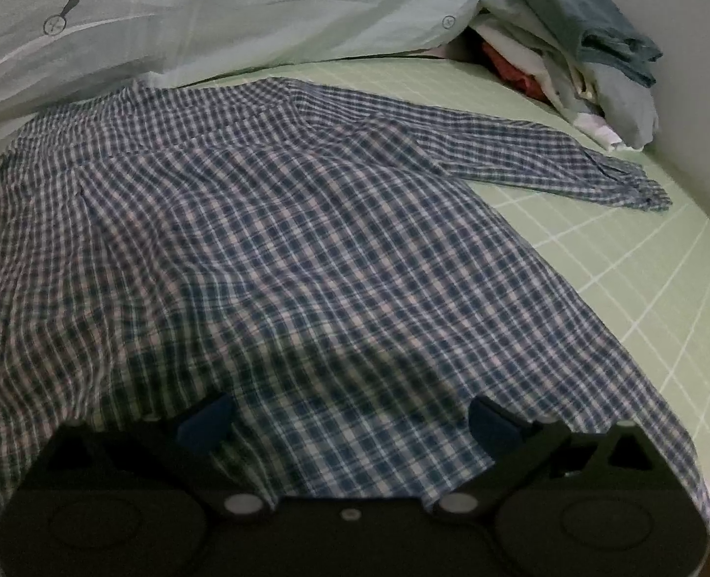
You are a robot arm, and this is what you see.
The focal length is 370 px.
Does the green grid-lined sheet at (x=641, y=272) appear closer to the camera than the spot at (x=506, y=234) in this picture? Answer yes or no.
no
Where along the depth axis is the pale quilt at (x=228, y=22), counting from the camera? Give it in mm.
329 mm
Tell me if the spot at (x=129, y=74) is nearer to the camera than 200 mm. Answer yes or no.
no
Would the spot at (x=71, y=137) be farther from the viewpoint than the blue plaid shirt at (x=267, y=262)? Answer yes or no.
yes
